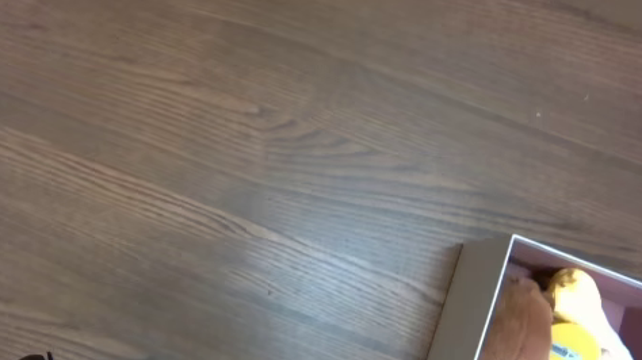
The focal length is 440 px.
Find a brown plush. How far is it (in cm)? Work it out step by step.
Pixel: (516, 345)
Opposite edges: (490, 328), (549, 348)
Size in the image = √((549 − 490)² + (348 − 328)²) = 62 px
Real size ≈ 5.4 cm
Distance = focal length × real size / size in the image = 440 × 5.4 / 62 = 38.3 cm
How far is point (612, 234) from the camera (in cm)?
48.1
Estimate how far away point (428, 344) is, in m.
0.454
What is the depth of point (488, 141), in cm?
48.7
